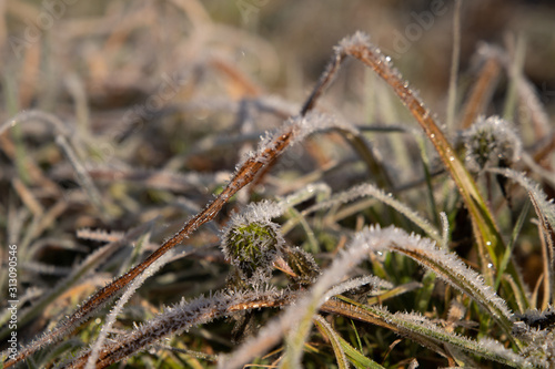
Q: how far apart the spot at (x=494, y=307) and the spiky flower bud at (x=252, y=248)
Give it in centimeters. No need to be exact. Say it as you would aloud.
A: five centimetres
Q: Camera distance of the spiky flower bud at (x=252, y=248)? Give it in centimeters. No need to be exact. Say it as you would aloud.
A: fourteen centimetres
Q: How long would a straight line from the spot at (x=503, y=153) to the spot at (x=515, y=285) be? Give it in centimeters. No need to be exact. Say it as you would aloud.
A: three centimetres
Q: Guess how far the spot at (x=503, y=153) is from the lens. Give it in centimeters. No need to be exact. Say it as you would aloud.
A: sixteen centimetres
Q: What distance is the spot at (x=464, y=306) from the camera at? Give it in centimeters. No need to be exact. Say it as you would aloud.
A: fifteen centimetres
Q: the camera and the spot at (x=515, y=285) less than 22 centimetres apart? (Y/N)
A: Y
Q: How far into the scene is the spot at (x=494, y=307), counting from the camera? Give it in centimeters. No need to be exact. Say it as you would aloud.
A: fourteen centimetres
